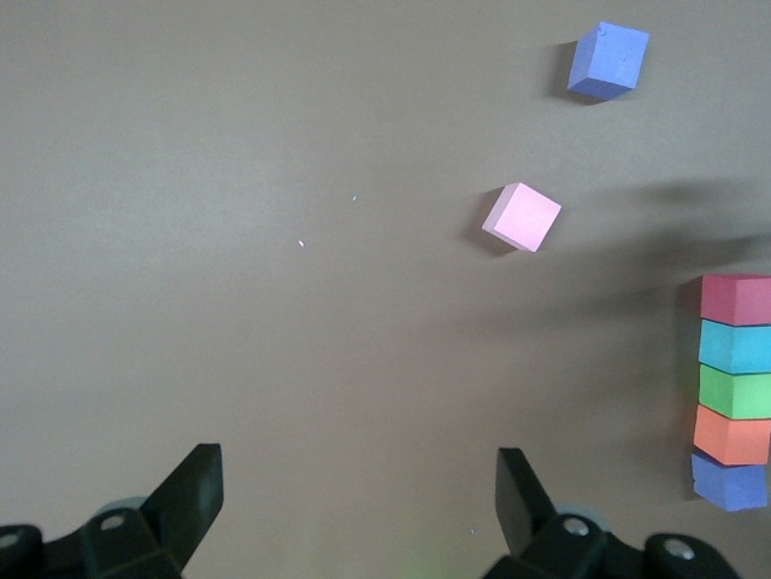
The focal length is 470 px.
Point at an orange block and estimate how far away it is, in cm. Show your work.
Pixel: (729, 440)
Endpoints: (726, 465), (735, 420)
Size in pixels = sqrt((735 - 726)**2 + (465 - 420)**2) = 46 px
Real size ~ 6.3 cm
Depth = focal length * real size / size in pixels = 470 * 6.3 / 46 = 64.4 cm
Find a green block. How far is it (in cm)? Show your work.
Pixel: (740, 397)
Endpoints: (735, 375), (735, 419)
Size in pixels = 419 - 375 = 44 px
Real size ~ 5.9 cm
Depth = focal length * real size / size in pixels = 470 * 5.9 / 44 = 63.0 cm
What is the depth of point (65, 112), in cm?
56.5
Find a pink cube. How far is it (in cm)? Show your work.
Pixel: (521, 220)
Endpoints: (507, 243), (536, 191)
Size in pixels = sqrt((536 - 507)**2 + (243 - 191)**2) = 60 px
Real size ~ 6.9 cm
Depth = focal length * real size / size in pixels = 470 * 6.9 / 60 = 54.0 cm
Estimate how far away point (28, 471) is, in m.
0.63
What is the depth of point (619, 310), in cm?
64.3
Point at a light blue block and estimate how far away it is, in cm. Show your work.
Pixel: (608, 57)
Endpoints: (575, 53), (640, 69)
Size in pixels = sqrt((640 - 575)**2 + (69 - 53)**2) = 67 px
Real size ~ 7.8 cm
Depth = focal length * real size / size in pixels = 470 * 7.8 / 67 = 54.7 cm
